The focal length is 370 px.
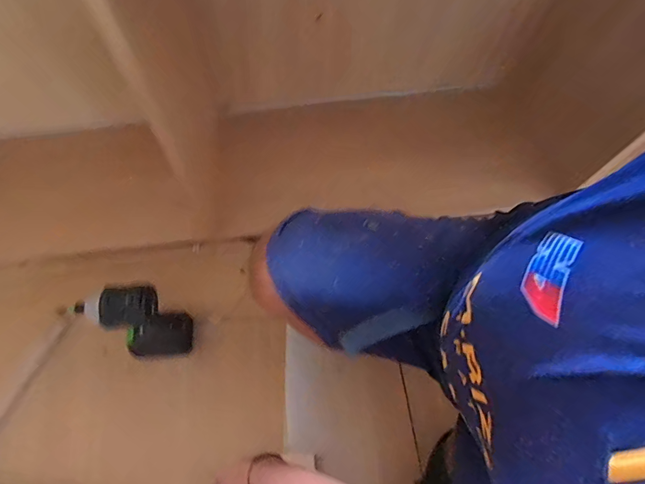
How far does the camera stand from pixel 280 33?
0.851m

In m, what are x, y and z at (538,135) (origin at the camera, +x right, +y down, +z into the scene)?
(0.483, -0.243, 0.912)

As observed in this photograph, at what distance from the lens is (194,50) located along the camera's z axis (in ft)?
2.690

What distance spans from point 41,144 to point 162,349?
58.2cm

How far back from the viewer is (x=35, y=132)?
82.0cm

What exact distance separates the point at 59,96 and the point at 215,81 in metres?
0.358

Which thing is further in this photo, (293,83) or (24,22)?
(293,83)

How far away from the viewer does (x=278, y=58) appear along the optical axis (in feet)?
2.929

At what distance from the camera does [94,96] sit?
81.3 cm

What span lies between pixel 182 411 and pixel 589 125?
3.263ft

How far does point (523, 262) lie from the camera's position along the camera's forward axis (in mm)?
239

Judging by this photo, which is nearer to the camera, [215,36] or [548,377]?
[548,377]

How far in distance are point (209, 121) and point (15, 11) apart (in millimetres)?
427

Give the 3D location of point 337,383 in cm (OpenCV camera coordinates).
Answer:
(2.2, 25.2, 67.6)

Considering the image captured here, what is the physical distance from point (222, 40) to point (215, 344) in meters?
0.673

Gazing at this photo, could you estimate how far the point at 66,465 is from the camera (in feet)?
1.975

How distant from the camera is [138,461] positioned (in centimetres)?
62.3

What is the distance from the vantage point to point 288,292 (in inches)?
14.75

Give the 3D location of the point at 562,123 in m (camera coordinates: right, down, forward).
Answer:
(0.506, -0.253, 0.865)

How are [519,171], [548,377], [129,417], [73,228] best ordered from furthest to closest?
[519,171]
[73,228]
[129,417]
[548,377]

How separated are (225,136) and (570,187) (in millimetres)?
813

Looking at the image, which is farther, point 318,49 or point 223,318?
point 318,49

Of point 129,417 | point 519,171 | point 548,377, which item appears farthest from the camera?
point 519,171
